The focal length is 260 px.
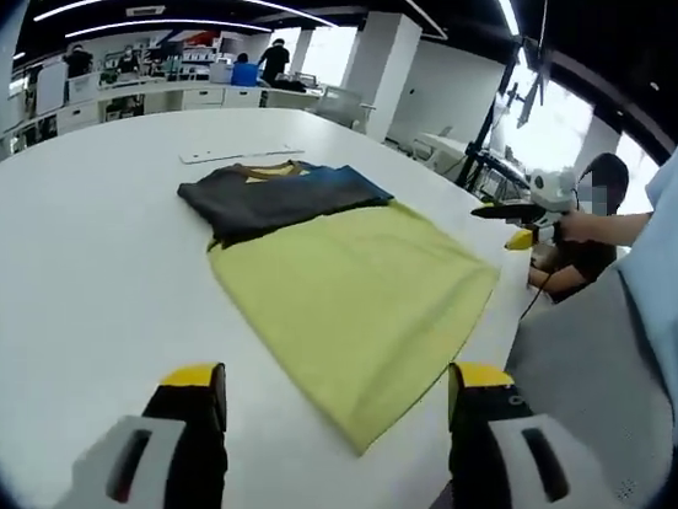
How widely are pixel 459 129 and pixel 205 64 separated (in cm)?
542.6

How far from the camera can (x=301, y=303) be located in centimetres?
23.4

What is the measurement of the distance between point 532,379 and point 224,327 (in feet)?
1.086

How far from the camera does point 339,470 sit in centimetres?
12.7

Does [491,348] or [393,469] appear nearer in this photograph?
[393,469]

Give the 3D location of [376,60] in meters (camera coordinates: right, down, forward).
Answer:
(0.650, -3.270, 3.459)

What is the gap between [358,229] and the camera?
363mm

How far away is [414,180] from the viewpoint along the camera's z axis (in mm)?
657

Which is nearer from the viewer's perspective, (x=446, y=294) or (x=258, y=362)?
(x=258, y=362)

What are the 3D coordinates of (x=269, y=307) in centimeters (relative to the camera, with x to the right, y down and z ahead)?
(-6.1, 4.7, 21.8)

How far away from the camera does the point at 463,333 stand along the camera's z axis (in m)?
0.258

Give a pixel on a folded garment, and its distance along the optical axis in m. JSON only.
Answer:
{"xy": [279, 196], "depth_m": 0.367}

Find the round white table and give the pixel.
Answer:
[64,276]

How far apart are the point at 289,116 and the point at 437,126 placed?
4465 mm

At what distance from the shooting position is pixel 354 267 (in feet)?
0.969

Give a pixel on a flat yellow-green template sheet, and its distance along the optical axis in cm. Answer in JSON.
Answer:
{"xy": [359, 294], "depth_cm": 26.3}

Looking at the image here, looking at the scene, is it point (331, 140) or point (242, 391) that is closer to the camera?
point (242, 391)

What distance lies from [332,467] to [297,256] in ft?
0.696

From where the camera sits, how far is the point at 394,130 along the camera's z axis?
493.3cm

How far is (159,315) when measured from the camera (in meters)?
0.175

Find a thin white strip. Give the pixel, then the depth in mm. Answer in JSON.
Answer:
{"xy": [236, 155], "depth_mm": 477}
